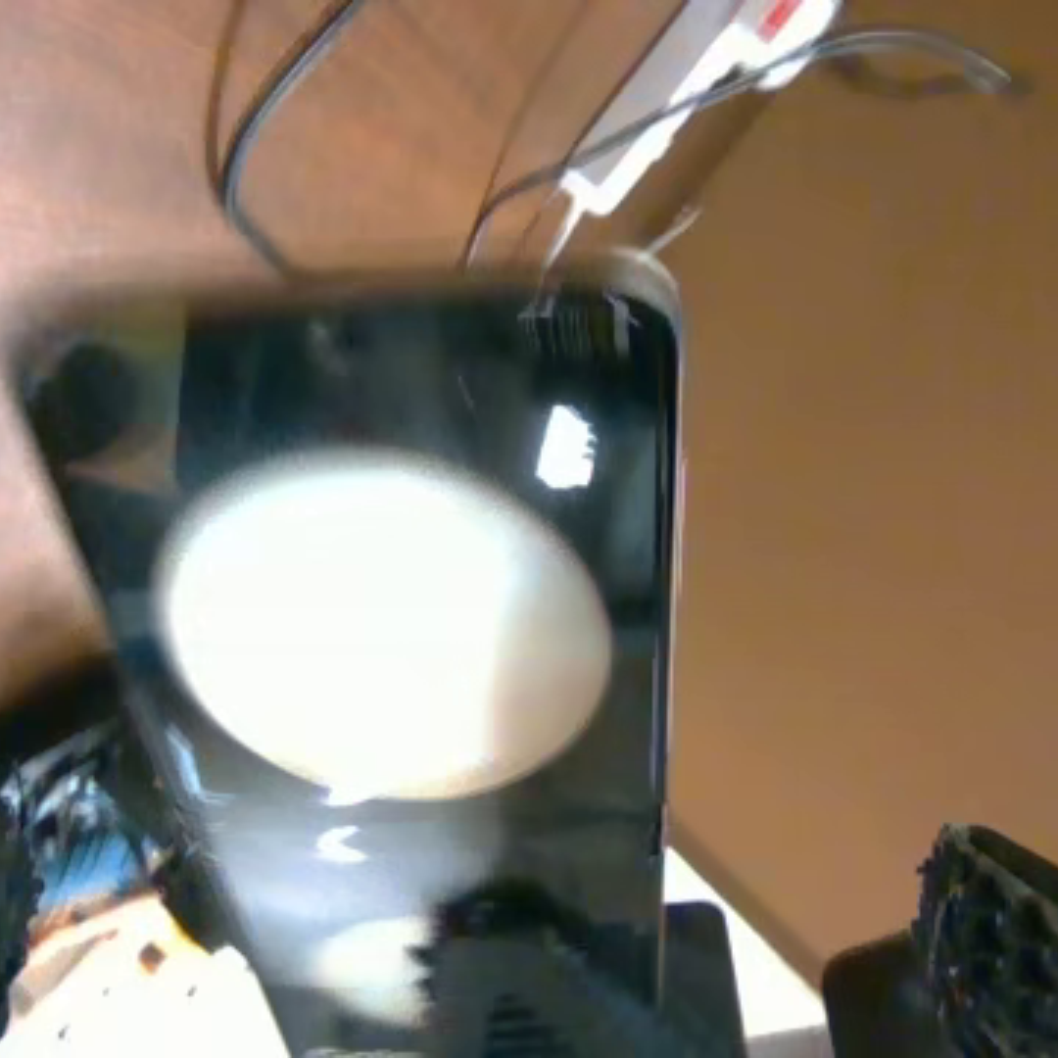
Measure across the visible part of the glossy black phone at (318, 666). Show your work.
Real size ≈ 6.9 cm
Endpoints: (125, 680), (667, 643)
Size in the image = sqrt((667 - 125)^2 + (680 - 643)^2) = 543 px
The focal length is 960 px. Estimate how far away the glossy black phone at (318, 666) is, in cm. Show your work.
Depth = focal length * real size / size in the image = 960 * 6.9 / 543 = 12.2 cm
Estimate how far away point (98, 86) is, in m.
0.208
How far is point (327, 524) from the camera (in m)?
0.110
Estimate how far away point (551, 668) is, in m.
0.121
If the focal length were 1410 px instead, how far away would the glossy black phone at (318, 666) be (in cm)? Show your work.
Depth = focal length * real size / size in the image = 1410 * 6.9 / 543 = 17.9 cm
